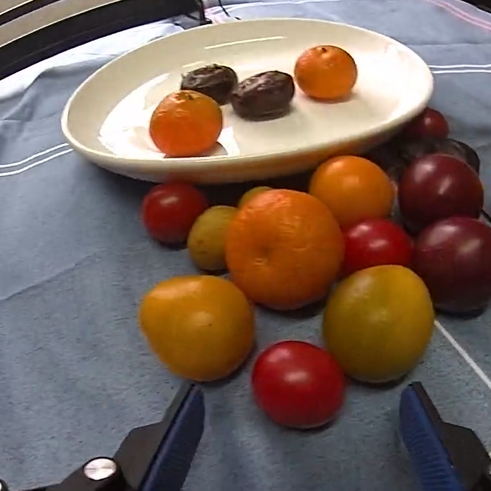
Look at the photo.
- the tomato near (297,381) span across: 1.1 inches
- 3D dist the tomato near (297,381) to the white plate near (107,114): 9.6 inches
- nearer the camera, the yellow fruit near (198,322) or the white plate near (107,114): The yellow fruit
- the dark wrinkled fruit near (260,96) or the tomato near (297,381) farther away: The dark wrinkled fruit
